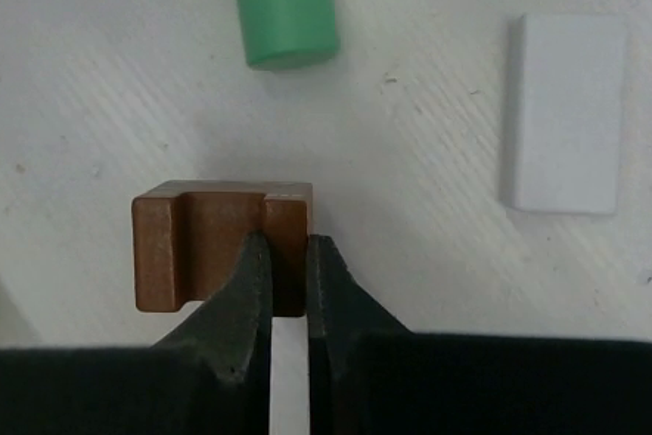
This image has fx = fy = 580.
Moving your eyes downward from the top of the picture, which do you hit first: the brown notched block seen at column 204, row 242 or the flat white block seen at column 570, row 112? -> The flat white block.
A pointer held at the brown notched block seen at column 204, row 242 should indicate the flat white block seen at column 570, row 112. Which way in the image does it aim horizontally, right or left? -> Right.
If every pixel's x were replaced by width minus x, which side would the brown notched block seen at column 204, row 242 land on, left or right? -> Right.
